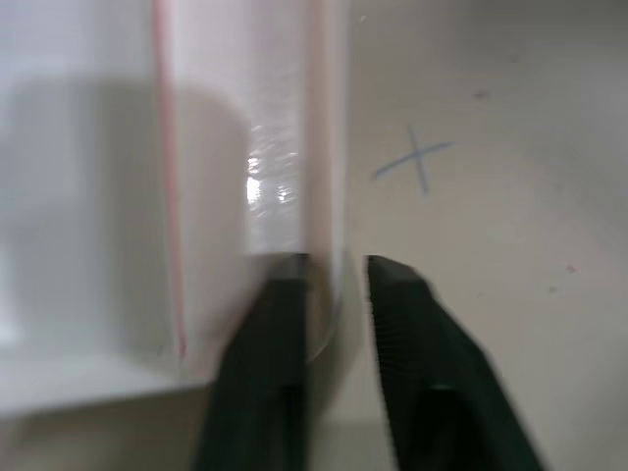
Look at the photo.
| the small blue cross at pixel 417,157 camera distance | 11.5 cm. |
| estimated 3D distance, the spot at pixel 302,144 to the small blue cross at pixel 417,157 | 3.4 cm. |
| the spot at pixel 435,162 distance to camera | 11.6 cm. |
